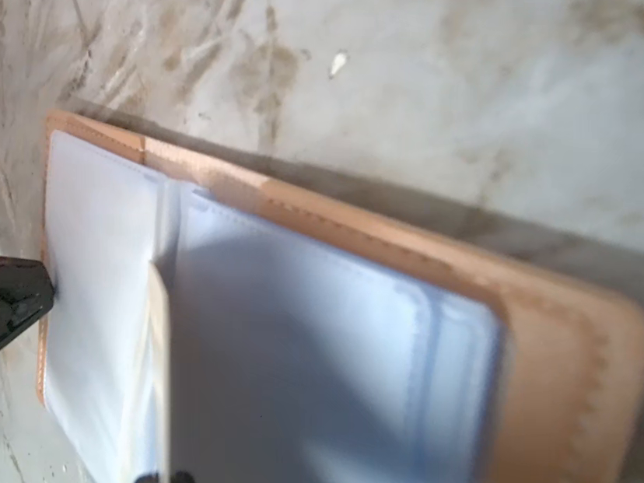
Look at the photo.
Operator: Find the depth of point (0, 455). (in centimeters) Roughly is fine. Reply in plain English.
Robot: Roughly 24 cm from the viewpoint.
Operator: What is the depth value of point (559, 267)? (in centimeters) Roughly is fine. Reply in plain English.
Robot: 8 cm from the camera.
Operator: Tell me: point (131, 18) or point (328, 200), which is nearer the camera? Reply in plain English.
Robot: Point (328, 200) is closer to the camera.
Operator: Quick check: how far is point (328, 200) from point (131, 18)? (in centimeters) Roughly is fine. Reply in plain English.
Robot: They're about 8 cm apart.
